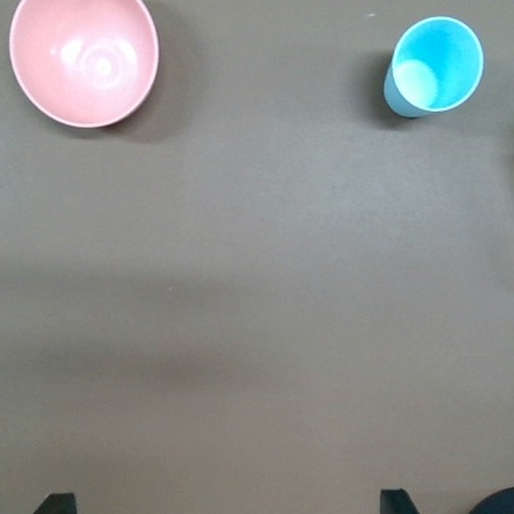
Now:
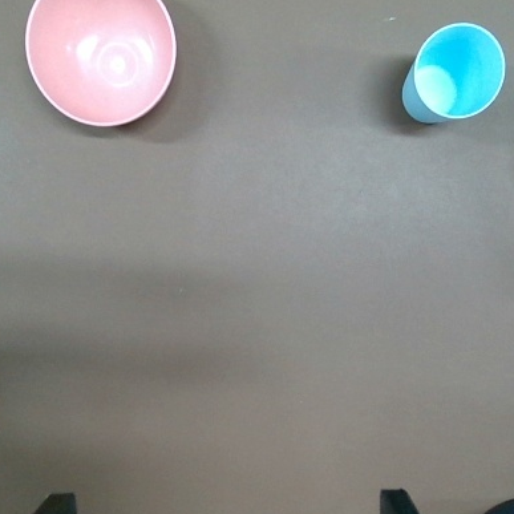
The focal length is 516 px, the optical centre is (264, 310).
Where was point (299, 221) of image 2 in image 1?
[285, 217]
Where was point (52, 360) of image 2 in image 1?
[45, 361]
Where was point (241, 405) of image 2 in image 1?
[232, 401]
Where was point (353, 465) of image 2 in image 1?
[346, 458]
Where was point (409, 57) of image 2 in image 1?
[389, 52]
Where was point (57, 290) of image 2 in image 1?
[48, 291]
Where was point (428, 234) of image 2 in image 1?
[413, 227]
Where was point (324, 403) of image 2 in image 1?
[315, 397]
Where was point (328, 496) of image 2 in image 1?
[322, 489]
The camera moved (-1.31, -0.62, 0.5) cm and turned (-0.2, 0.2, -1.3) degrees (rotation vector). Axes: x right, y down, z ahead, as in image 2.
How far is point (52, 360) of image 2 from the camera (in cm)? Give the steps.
Same point in image 1: (45, 361)
Lens distortion: small
Corrected for the turn = (45, 361) rotated by (0.2, -0.2, 1.3) degrees = (42, 354)
Disparity in x = 42 - 52 = -10 px
Pixels from centre = 42 - 264 = -222 px
Depth = (focal length · move right - pixels from centre · move ahead) / disparity = (516 · (-1.31) - (-222) · 0.5) / (-10) = (-675.96 - (-111)) / (-10) = -564.96 / (-10) = 56.5 cm
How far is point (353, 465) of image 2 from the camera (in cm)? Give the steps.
Same point in image 1: (346, 458)
Lens distortion: small
Corrected for the turn = (346, 458) rotated by (0.2, -0.2, 1.3) degrees = (341, 458)
Disparity in x = 341 - 353 = -12 px
Pixels from centre = 341 - 264 = 77 px
Depth = (focal length · move right - pixels from centre · move ahead) / disparity = (516 · (-1.31) - 77 · 0.5) / (-12) = (-675.96 - 38.5) / (-12) = -714.46 / (-12) = 59.5 cm
